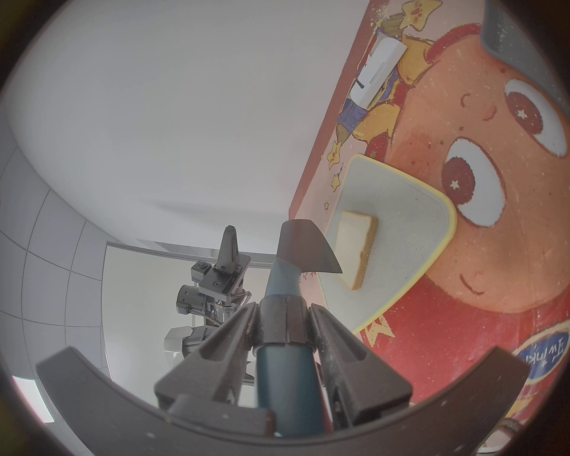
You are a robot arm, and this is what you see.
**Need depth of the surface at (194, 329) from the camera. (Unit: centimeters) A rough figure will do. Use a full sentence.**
The depth of the surface at (194, 329) is 28 cm.

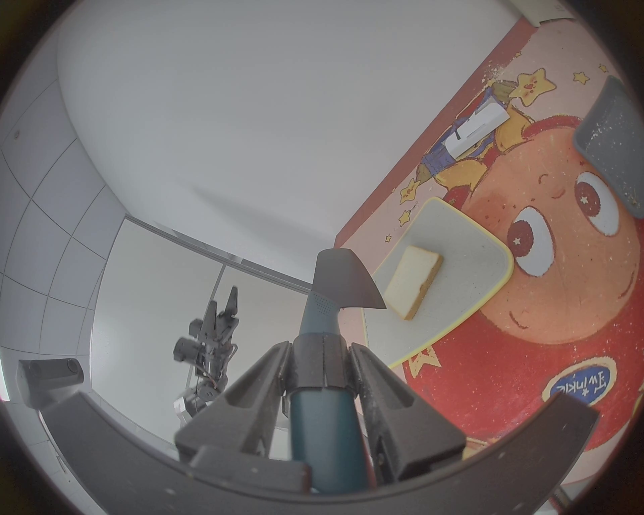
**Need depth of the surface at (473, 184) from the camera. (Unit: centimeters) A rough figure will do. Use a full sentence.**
The depth of the surface at (473, 184) is 18 cm.

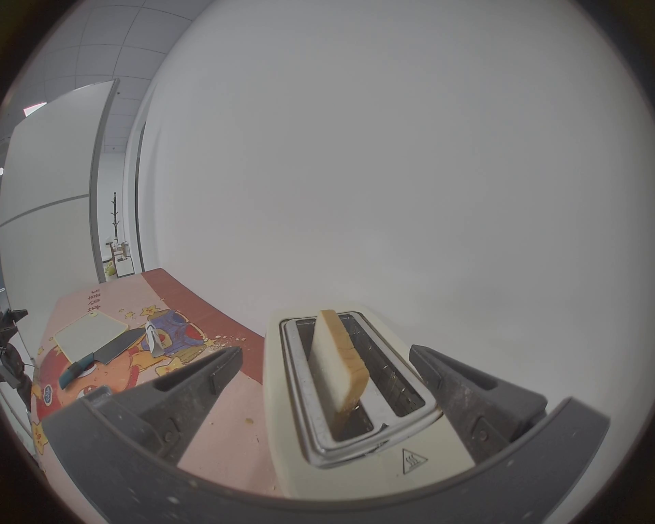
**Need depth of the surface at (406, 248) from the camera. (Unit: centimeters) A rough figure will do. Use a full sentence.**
The depth of the surface at (406, 248) is 20 cm.

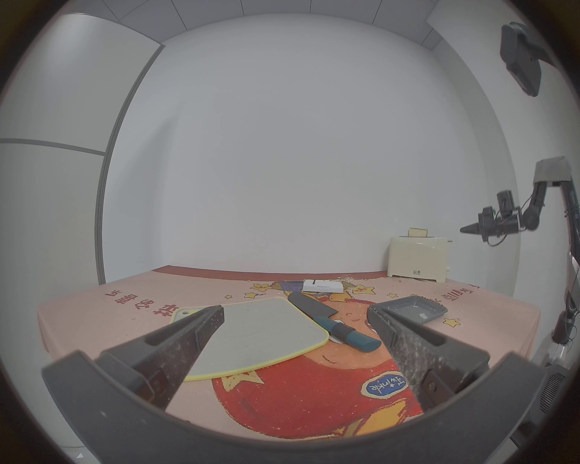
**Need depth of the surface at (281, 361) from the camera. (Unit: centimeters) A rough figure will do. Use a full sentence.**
The depth of the surface at (281, 361) is 18 cm.

